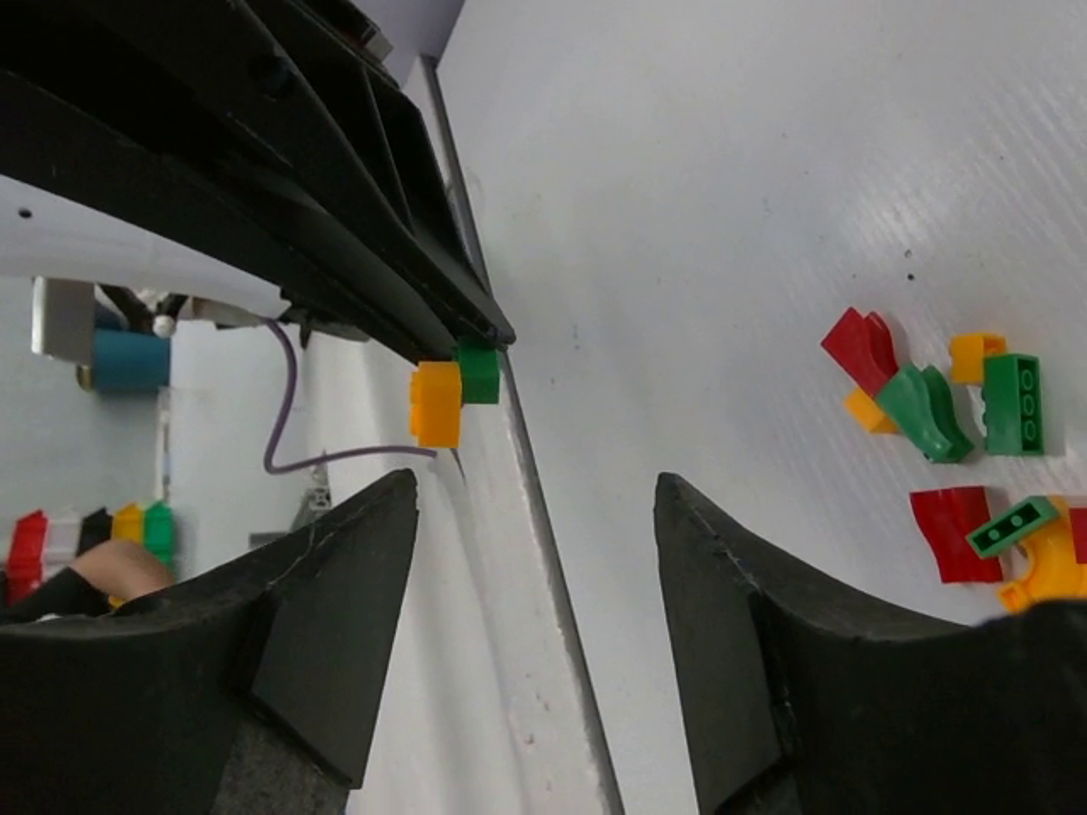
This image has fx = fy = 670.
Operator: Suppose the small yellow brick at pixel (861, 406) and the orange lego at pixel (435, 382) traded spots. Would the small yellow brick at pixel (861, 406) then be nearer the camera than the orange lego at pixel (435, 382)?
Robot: yes
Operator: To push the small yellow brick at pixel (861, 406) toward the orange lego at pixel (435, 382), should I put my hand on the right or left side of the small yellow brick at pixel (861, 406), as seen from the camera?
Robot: right
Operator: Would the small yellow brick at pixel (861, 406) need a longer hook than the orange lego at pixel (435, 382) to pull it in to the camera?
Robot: yes
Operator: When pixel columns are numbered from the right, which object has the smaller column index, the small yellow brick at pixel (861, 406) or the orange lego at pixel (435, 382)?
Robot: the small yellow brick
